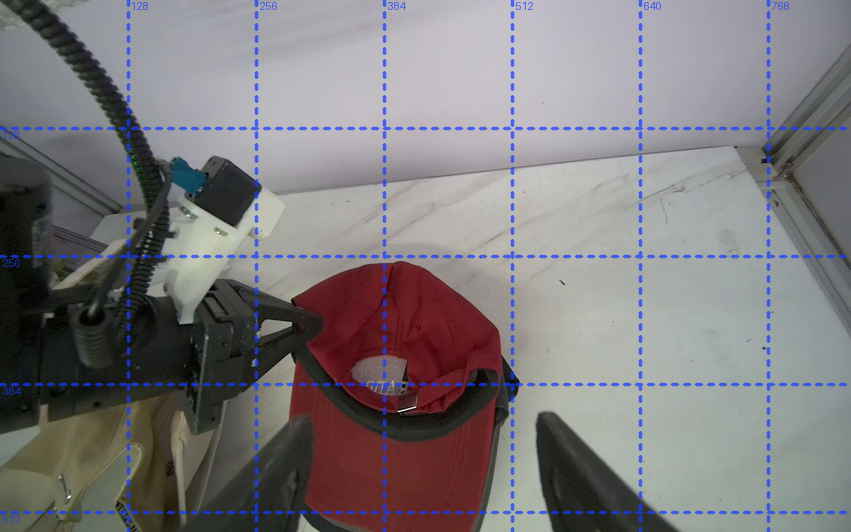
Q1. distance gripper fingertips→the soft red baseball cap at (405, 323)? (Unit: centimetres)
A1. 23.1 centimetres

